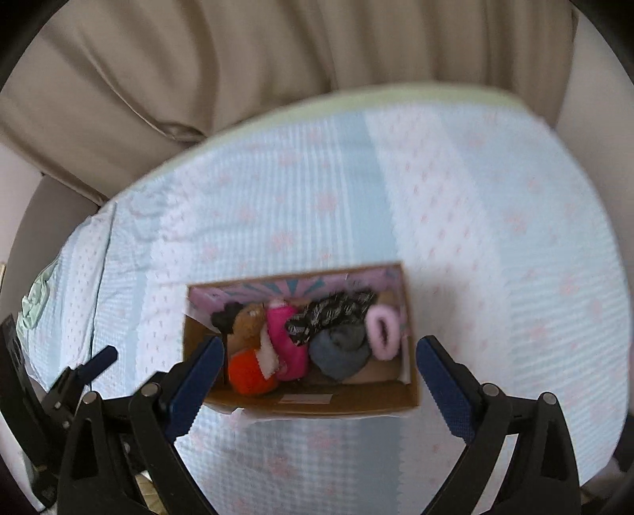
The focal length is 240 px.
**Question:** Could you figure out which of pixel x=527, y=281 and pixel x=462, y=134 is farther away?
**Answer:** Pixel x=462, y=134 is further.

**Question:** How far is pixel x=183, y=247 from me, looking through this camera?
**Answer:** The depth is 51.5 cm.

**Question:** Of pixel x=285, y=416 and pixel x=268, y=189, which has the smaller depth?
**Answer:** Pixel x=285, y=416 is the nearer one.

